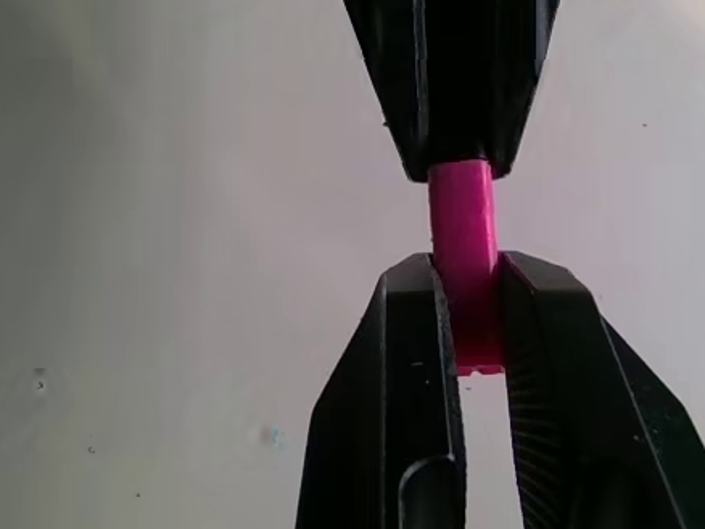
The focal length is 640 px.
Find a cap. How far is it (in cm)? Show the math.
Position in the image: (464, 241)
Endpoints: (459, 162), (473, 370)
Span in the image = √((473 - 459)² + (370 - 162)²) = 208 px
Real span ≈ 3.1 cm
Depth = focal length · real span / span in the image = 640 · 3.1 / 208 = 9.5 cm
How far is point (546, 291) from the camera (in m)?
0.08
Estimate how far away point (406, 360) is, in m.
0.07
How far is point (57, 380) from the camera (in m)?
0.15
